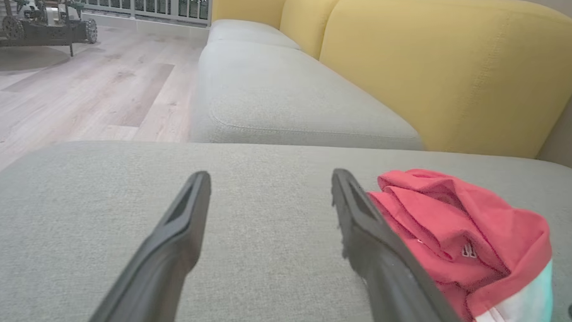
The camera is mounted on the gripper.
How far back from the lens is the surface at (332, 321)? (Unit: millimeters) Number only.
239
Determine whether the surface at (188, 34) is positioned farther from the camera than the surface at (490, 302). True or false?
True
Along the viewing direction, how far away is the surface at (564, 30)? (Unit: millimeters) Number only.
690
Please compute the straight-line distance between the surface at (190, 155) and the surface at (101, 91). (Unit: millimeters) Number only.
1519
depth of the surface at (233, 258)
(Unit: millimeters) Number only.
272
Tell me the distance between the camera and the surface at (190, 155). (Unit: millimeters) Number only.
435
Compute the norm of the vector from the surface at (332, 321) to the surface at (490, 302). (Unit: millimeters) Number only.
112
